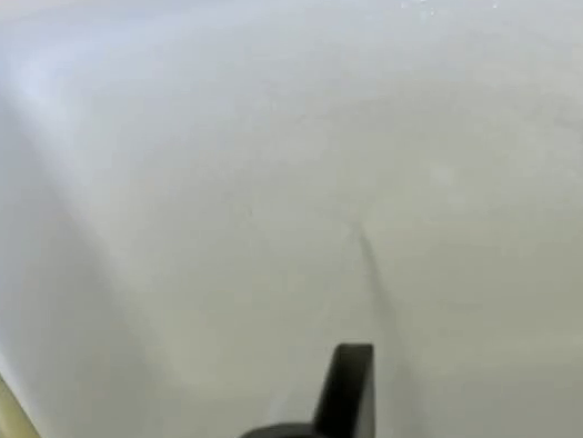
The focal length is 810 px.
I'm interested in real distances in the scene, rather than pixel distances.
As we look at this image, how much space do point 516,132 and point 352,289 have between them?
22.4cm

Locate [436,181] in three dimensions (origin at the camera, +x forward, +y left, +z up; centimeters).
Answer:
(70.1, -12.6, 3.3)

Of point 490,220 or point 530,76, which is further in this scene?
point 490,220

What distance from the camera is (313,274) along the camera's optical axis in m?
0.785

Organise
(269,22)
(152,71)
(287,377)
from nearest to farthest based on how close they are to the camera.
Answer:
(269,22), (152,71), (287,377)

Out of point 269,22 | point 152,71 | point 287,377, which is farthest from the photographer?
point 287,377

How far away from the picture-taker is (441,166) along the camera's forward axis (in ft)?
2.274

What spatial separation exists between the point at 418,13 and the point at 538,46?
9.6cm

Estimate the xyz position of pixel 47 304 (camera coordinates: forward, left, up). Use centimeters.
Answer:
(79.3, 21.9, -8.0)

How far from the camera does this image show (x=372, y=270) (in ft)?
2.506

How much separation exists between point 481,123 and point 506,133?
0.023 metres

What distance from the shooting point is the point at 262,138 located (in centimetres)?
73.3

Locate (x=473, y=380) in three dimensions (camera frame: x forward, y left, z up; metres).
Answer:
(0.761, -0.175, -0.156)

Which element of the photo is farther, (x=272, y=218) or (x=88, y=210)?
(x=88, y=210)

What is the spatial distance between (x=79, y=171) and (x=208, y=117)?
149 mm

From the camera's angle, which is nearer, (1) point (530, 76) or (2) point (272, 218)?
(1) point (530, 76)

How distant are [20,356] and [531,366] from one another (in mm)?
462

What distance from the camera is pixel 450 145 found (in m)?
0.681

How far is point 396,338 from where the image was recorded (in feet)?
2.587

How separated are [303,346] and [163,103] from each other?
0.269 m

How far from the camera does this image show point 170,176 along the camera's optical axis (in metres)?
0.781

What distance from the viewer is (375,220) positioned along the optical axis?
737 millimetres

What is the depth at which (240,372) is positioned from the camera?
0.870 metres
